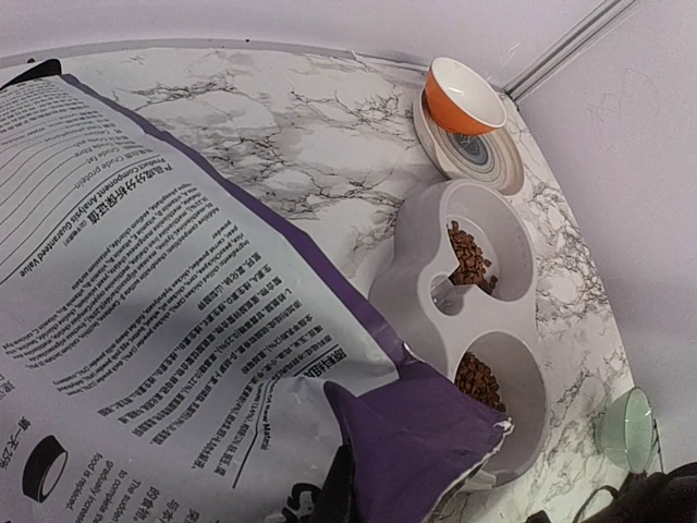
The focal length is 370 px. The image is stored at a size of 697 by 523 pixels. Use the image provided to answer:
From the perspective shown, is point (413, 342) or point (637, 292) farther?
point (637, 292)

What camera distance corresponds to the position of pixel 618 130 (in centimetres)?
51.1

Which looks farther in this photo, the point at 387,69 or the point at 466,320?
the point at 387,69

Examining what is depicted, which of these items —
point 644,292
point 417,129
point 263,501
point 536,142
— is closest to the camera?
point 263,501

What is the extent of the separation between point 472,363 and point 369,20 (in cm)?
43.1

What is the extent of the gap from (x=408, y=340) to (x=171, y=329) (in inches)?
7.67

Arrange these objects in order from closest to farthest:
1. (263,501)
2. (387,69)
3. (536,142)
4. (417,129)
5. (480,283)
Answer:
(263,501) < (480,283) < (417,129) < (387,69) < (536,142)

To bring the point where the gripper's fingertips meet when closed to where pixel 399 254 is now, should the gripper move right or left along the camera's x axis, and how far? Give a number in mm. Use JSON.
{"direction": "right", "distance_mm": 38}

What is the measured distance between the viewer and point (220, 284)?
0.124 metres

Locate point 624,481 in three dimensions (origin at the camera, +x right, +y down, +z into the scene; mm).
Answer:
(427, 336, 407)

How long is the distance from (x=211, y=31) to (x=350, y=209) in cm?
27.3

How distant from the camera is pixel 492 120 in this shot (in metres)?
0.416

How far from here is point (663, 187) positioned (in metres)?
0.462

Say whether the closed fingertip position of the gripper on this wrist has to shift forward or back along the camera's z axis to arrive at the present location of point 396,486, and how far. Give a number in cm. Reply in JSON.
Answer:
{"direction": "back", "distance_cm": 2.4}

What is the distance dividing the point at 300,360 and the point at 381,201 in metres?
0.252

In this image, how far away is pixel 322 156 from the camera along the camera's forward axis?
13.39 inches

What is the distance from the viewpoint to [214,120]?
0.298m

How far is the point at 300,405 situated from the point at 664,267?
26.18 inches

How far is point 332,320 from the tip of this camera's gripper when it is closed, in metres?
0.051

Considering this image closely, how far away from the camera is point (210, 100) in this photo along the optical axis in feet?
0.995

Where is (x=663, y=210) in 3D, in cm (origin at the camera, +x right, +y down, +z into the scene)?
(52.5, -9.9, 46.9)

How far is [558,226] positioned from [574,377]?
0.236 metres

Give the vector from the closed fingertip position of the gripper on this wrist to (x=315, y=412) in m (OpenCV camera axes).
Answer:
(-0.013, -0.010, 0.013)

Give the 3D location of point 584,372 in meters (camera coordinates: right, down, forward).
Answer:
(0.315, 0.142, 0.426)

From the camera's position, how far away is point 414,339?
0.275 metres

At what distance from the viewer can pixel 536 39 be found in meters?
0.519

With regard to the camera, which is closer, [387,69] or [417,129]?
[417,129]
